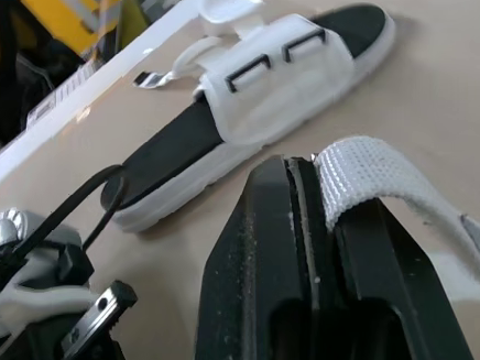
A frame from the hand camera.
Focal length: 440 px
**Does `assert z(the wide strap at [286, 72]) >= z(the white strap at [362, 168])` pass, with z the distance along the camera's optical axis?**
Yes.

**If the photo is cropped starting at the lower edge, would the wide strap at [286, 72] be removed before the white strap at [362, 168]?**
No.

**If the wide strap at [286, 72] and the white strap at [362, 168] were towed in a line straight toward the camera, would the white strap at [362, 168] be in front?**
Yes.

